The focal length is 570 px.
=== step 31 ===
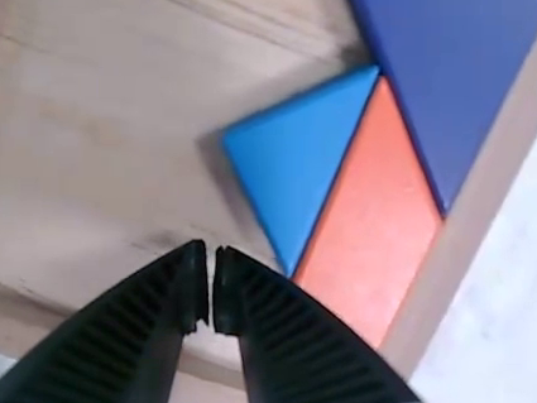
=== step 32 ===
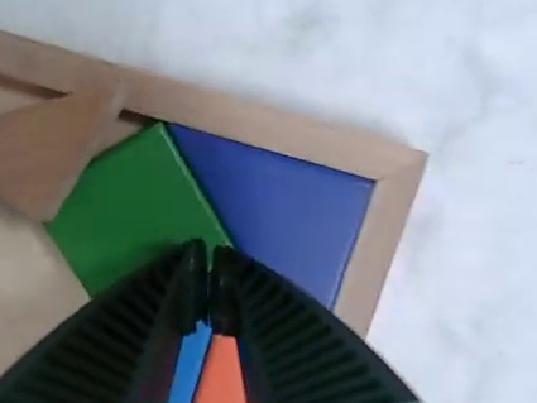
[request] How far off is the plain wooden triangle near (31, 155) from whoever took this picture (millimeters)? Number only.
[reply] 124
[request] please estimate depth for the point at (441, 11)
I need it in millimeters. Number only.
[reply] 128
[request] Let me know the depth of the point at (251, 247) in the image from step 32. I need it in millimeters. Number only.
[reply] 129
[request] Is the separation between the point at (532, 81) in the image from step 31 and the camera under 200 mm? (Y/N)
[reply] Y
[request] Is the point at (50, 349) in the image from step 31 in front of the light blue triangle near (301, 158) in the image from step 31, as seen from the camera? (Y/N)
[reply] Y
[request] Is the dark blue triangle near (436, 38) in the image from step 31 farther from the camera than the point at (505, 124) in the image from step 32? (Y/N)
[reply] N
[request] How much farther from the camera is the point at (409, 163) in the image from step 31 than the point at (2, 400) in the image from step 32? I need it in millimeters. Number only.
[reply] 34
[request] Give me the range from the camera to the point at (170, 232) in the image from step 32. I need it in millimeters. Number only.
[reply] 127
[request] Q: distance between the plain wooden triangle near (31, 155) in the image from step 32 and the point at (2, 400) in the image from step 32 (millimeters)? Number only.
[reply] 60
